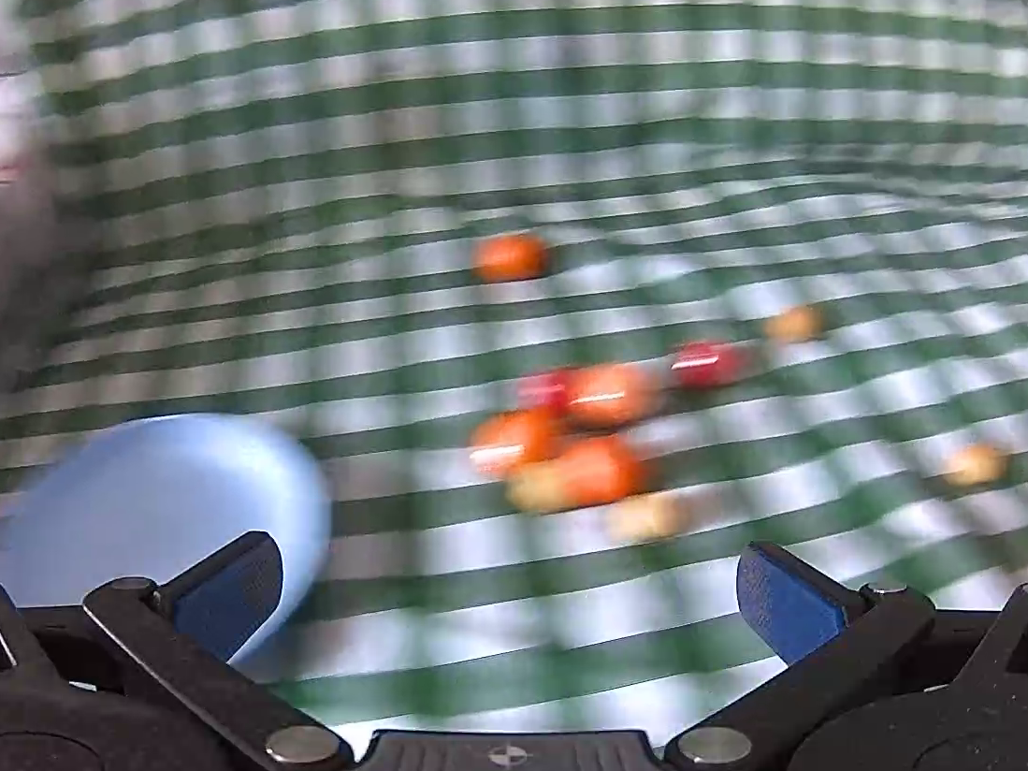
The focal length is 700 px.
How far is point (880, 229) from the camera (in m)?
0.592
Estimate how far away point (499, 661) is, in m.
0.296
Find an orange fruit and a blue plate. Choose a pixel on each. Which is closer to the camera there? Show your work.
Orange fruit: pixel (505, 258), depth ≈ 58.2 cm
Blue plate: pixel (152, 495), depth ≈ 36.0 cm
Comparison: 36.0 < 58.2
Answer: blue plate
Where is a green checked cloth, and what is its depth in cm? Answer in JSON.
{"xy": [764, 56], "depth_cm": 60.9}
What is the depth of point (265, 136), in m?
0.606
